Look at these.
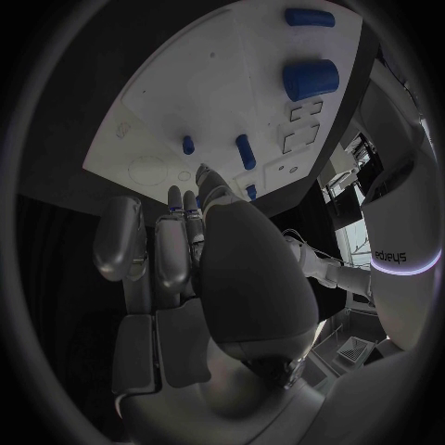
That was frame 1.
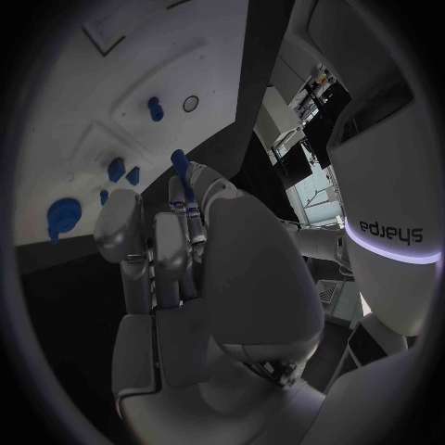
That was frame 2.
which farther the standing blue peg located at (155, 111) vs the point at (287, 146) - the point at (287, 146)
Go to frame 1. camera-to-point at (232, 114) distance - 11.7 cm
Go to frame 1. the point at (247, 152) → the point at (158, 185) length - 15.4 cm
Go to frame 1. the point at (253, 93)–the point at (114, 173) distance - 20.2 cm
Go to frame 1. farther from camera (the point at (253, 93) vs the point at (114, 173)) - the point at (114, 173)
